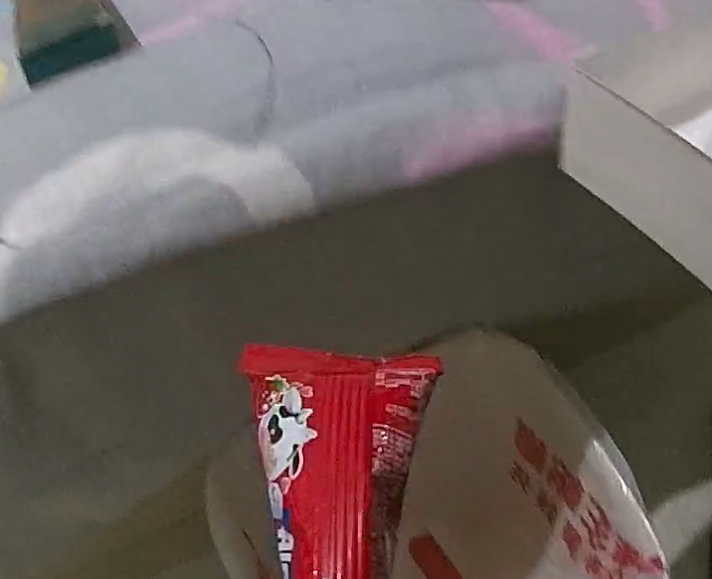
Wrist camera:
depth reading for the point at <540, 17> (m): 0.215
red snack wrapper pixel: <340, 556>
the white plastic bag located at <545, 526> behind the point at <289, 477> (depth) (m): 0.321
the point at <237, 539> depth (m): 0.316
